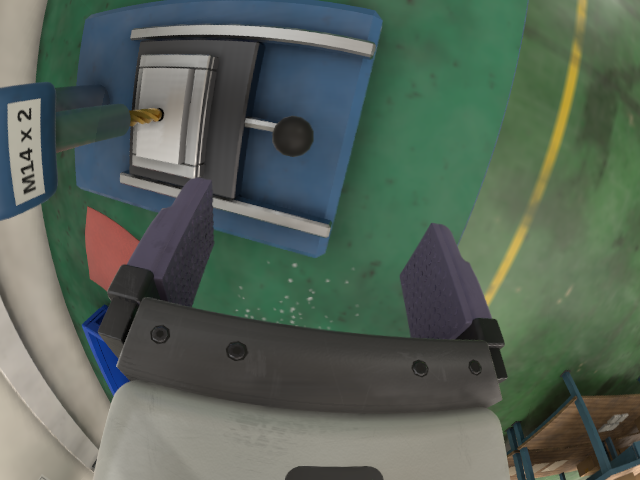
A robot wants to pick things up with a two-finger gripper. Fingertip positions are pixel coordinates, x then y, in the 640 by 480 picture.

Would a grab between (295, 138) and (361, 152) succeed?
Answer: No

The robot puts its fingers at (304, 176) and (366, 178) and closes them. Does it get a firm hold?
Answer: No

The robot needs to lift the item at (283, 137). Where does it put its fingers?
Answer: [[269, 133], [331, 135]]

